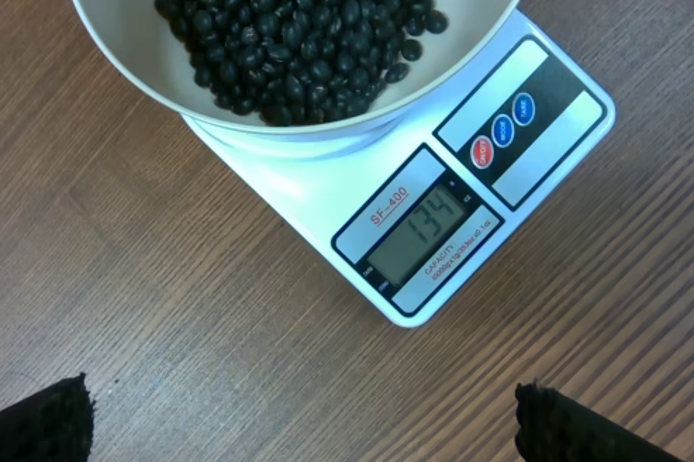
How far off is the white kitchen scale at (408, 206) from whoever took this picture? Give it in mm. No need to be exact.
223 mm

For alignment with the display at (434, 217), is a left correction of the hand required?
no

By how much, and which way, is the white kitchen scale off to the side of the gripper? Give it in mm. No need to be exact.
right: 46 mm

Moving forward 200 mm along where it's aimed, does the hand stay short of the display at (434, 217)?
no

